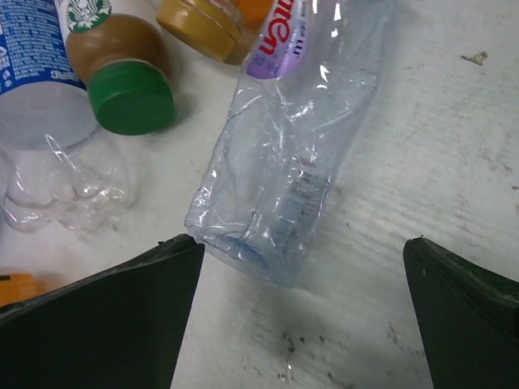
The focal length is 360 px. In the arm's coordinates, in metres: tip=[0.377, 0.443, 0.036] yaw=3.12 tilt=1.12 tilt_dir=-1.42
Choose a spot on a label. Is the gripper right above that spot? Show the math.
Label: pixel (281, 46)
Where the gripper would land: (319, 247)
Offset right in the picture ≈ -0.006 m
Offset up in the picture ≈ 0.086 m
Picture right, in the arm's axes = (cos(yaw), sin(yaw)) = (cos(3.12), sin(3.12)) = (-1.000, 0.022)
Picture up, in the arm's axes = (-sin(yaw), cos(yaw)) = (-0.022, -1.000)
Move = offset right × picture right + offset up × picture up = -0.006 × (-1.000, 0.022) + 0.086 × (-0.022, -1.000) = (0.004, -0.086) m
Goal = tip + move = (0.377, 0.443) + (0.004, -0.086) = (0.381, 0.357) m
Length of the move = √(0.004² + (-0.086)²) = 0.086 m
Lined up (within 0.02 m)? 0.086 ≥ 0.02, so no
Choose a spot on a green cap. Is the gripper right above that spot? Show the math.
Green cap: pixel (129, 91)
Where the gripper would land: (319, 247)
Offset right in the picture ≈ -0.085 m
Offset up in the picture ≈ 0.075 m
Picture right, in the arm's axes = (cos(yaw), sin(yaw)) = (cos(3.12), sin(3.12)) = (-1.000, 0.022)
Picture up, in the arm's axes = (-sin(yaw), cos(yaw)) = (-0.022, -1.000)
Move = offset right × picture right + offset up × picture up = -0.085 × (-1.000, 0.022) + 0.075 × (-0.022, -1.000) = (0.083, -0.077) m
Goal = tip + move = (0.377, 0.443) + (0.083, -0.077) = (0.460, 0.366) m
Length of the move = √(0.083² + (-0.077)²) = 0.113 m
Lined up (within 0.02 m)? 0.113 ≥ 0.02, so no
